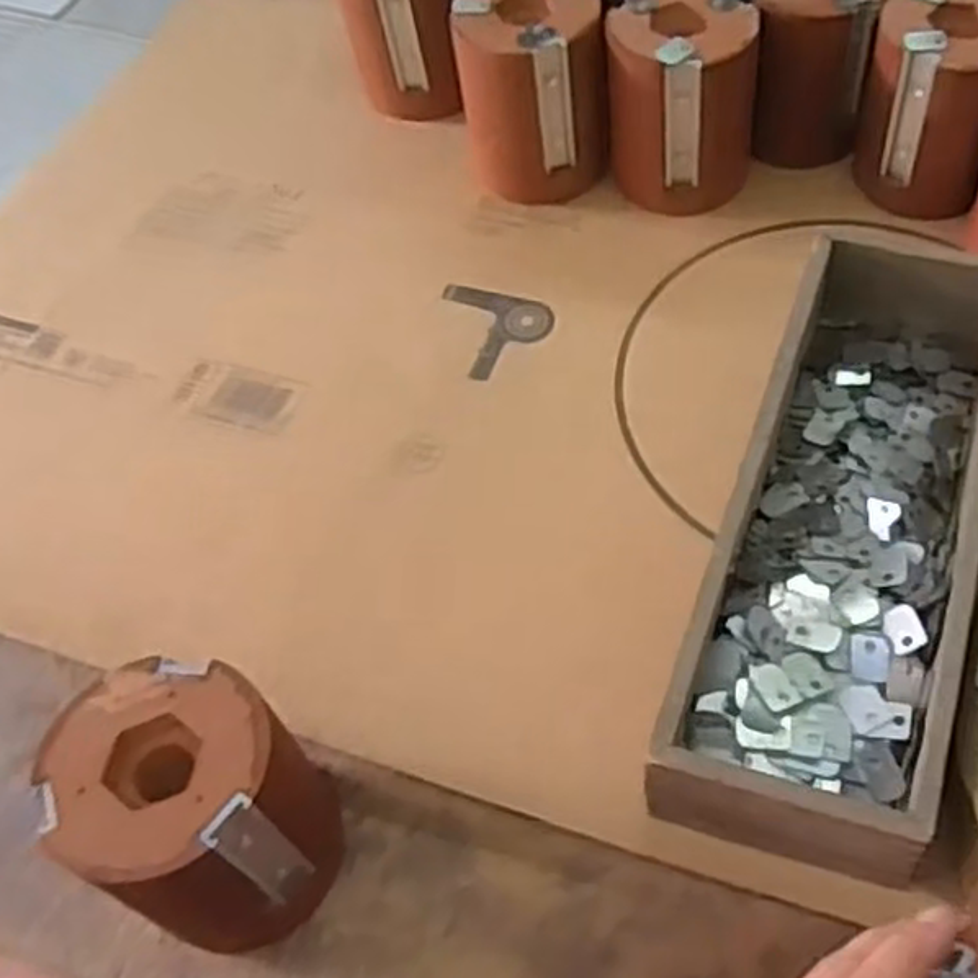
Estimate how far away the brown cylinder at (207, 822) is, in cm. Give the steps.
Edges: (40, 802), (340, 802)
Actual size: about 11.1 cm
Size in the image = 340 - 40 = 300 px
Focal length: about 1100 px
Depth = focal length * actual size / size in the image = 1100 * 11.1 / 300 = 40.7 cm
